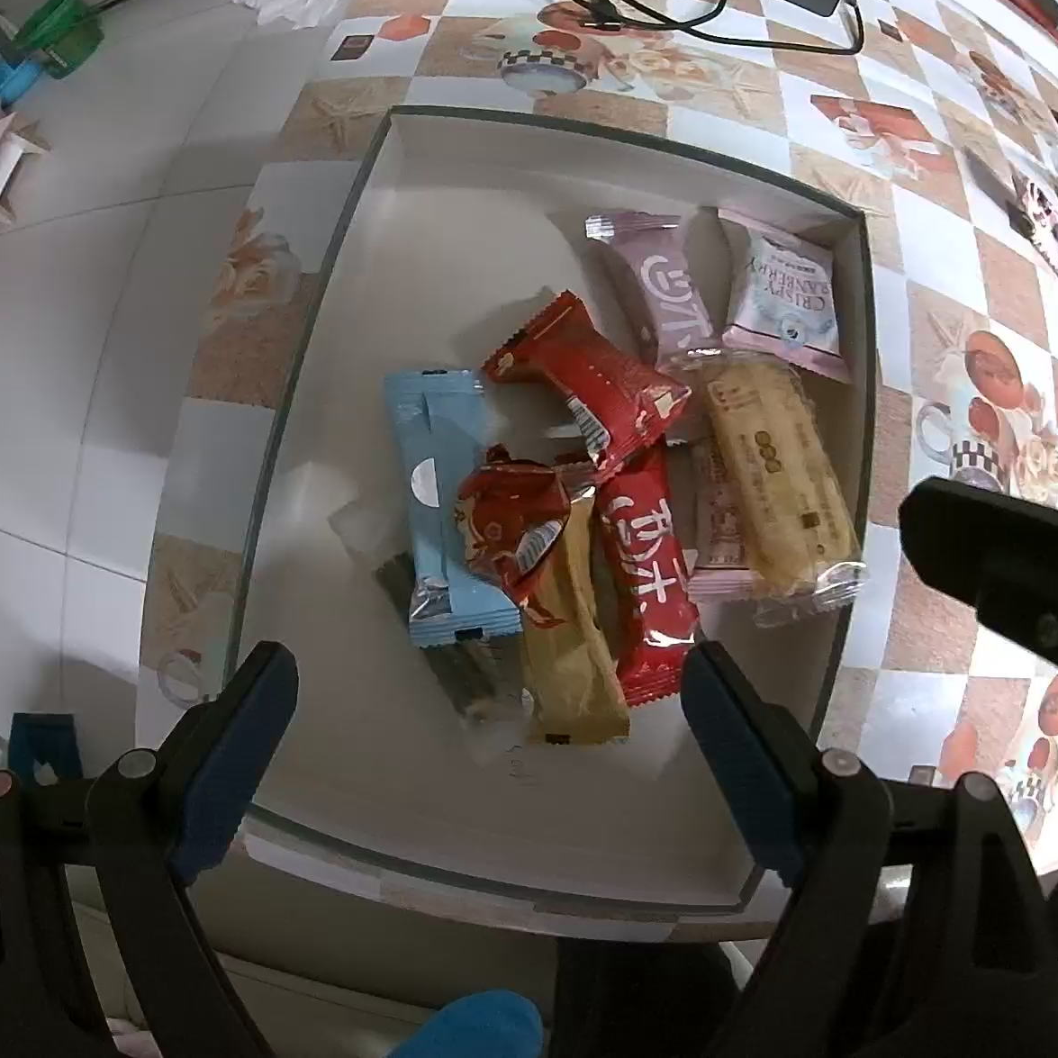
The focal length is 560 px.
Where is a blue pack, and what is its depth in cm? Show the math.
Pixel: (438, 410)
Endpoints: (427, 371), (466, 637)
Apparent size = sqrt((466 - 427)^2 + (637 - 371)^2) = 269 px
Real size ≈ 9.7 cm
Depth = focal length * real size / apparent size = 560 * 9.7 / 269 = 20.2 cm
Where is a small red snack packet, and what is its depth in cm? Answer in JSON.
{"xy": [623, 402], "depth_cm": 17.5}
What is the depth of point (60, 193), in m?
0.912
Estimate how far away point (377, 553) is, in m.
0.208
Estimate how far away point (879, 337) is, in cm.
20.3
